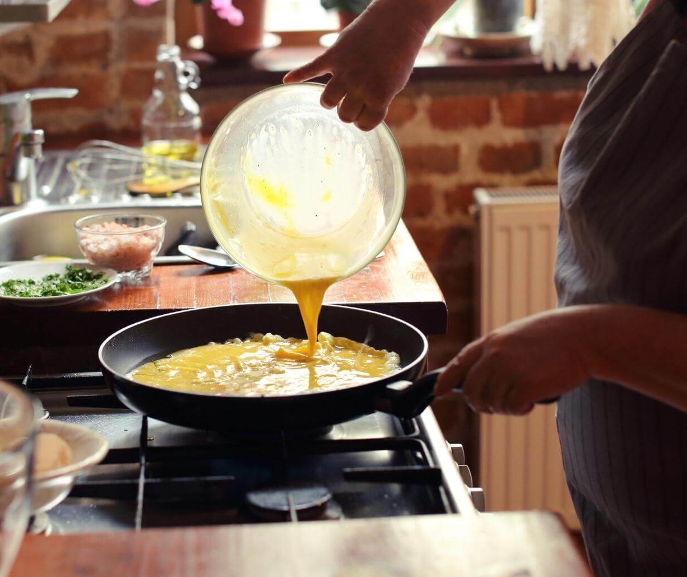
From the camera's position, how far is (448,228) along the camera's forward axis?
289 cm

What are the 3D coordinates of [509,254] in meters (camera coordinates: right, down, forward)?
(0.42, -0.09, 2.77)

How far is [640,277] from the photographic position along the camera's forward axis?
111cm

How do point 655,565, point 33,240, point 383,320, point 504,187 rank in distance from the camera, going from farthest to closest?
point 504,187, point 33,240, point 383,320, point 655,565

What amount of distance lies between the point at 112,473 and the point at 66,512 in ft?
0.29

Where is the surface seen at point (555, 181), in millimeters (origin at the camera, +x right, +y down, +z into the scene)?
(553, -279, 2873)

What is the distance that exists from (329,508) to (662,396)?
1.09 ft

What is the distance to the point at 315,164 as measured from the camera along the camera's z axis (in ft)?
4.82

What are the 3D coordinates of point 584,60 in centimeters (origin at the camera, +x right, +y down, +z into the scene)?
(60, -56, 272)

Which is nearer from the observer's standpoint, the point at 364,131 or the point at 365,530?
the point at 365,530

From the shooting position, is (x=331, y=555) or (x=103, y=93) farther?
(x=103, y=93)

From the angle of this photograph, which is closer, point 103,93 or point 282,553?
point 282,553

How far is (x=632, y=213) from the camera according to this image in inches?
43.9

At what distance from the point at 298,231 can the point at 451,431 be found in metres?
1.57

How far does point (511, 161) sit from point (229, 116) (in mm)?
1538

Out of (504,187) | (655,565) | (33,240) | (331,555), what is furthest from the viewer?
(504,187)

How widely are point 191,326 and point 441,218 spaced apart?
4.94 ft

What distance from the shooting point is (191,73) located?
102 inches

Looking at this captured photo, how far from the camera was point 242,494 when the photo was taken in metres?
1.07

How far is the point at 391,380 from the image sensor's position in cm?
116

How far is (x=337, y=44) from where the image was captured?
130 centimetres

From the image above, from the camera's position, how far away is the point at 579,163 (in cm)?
122

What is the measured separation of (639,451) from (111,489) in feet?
1.81
